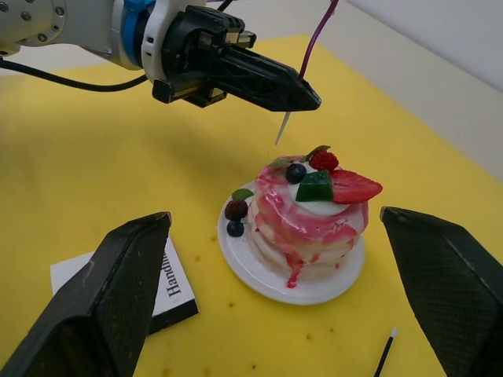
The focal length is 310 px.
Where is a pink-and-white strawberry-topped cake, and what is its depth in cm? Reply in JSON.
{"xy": [302, 217], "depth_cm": 19.6}
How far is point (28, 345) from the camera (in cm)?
5.3
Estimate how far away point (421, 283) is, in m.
0.08
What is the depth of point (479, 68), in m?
0.59
